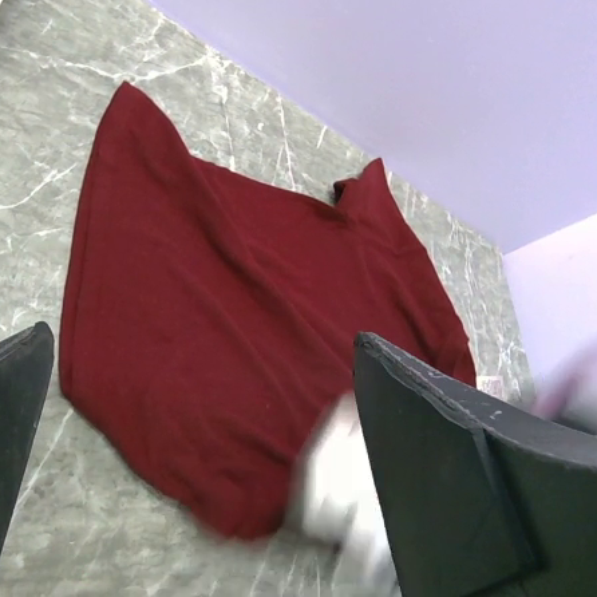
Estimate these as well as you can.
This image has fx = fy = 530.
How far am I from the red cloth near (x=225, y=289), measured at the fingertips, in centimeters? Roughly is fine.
~37 centimeters

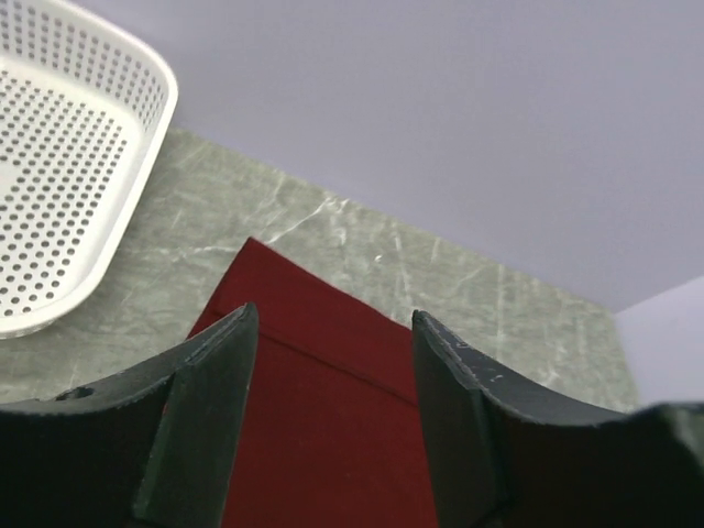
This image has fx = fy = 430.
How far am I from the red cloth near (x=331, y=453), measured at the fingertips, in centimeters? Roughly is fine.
~34 centimeters

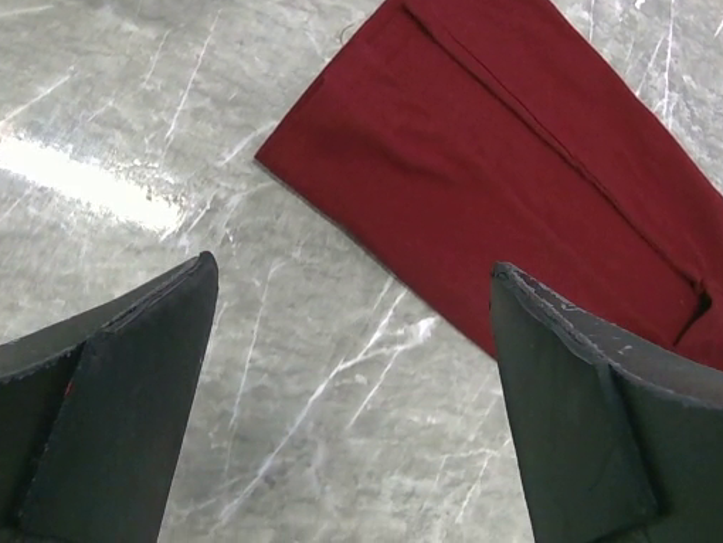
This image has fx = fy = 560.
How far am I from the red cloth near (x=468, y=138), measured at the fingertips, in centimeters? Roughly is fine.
~28 centimeters

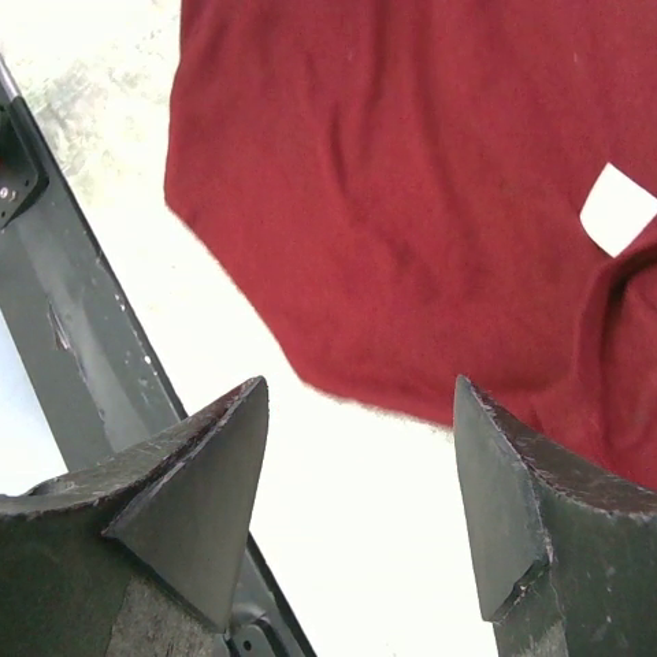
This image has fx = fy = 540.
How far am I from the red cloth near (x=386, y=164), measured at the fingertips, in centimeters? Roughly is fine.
~22 centimeters

